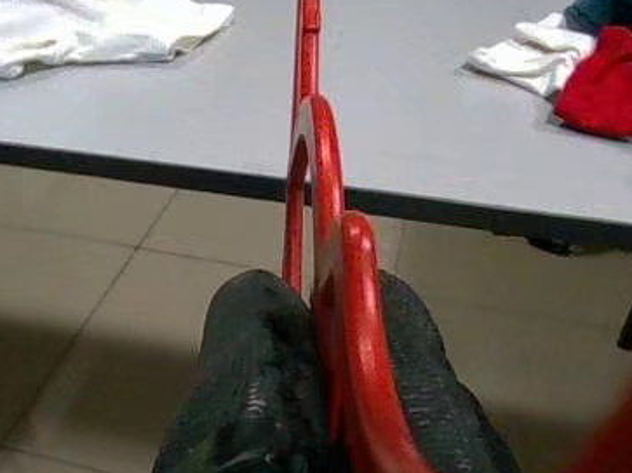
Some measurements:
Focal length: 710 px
<question>Find out if the spot at pixel x=493, y=186 is farther than 16 centimeters from the camera
Reply YES or NO.</question>
<answer>YES</answer>
<question>The spot at pixel x=143, y=96 is how far from the camera?</question>
<answer>44.5 centimeters</answer>
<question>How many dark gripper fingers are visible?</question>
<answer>Two dark gripper fingers are visible.</answer>
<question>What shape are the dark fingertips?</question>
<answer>The dark fingertips are rounded.</answer>
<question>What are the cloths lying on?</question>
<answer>They are lying on a light grey table with a dark edge.</answer>
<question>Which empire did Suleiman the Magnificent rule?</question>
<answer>The Ottoman Empire</answer>
<question>How far back from the lens is the spot seen at x=350, y=296?</question>
<answer>6.8 centimeters</answer>
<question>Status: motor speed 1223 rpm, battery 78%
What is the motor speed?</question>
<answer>1223 rpm</answer>
